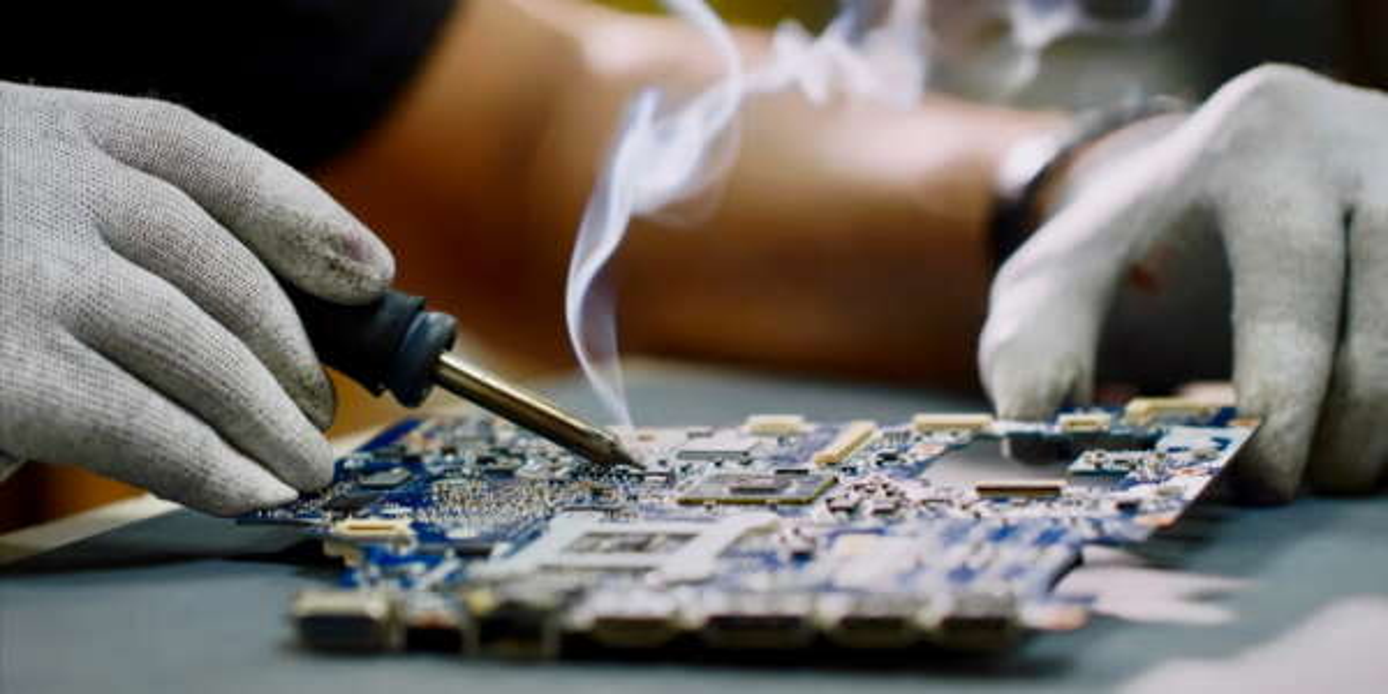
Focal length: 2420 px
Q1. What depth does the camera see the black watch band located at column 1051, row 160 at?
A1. I'd say 0.634 m.

